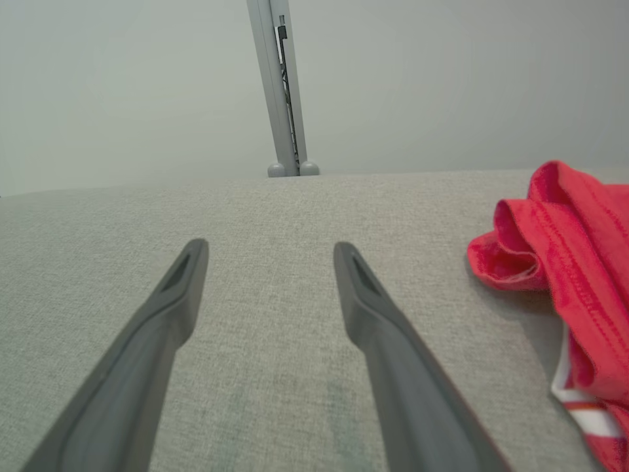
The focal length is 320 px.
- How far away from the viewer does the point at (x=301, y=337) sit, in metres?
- 0.175 m
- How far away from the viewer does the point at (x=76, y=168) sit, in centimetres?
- 78.8 cm
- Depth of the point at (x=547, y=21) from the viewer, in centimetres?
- 46.7 cm
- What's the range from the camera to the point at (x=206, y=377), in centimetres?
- 16.0 cm
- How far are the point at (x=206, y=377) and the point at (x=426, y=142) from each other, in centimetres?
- 56.5 cm
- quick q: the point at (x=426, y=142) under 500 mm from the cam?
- No
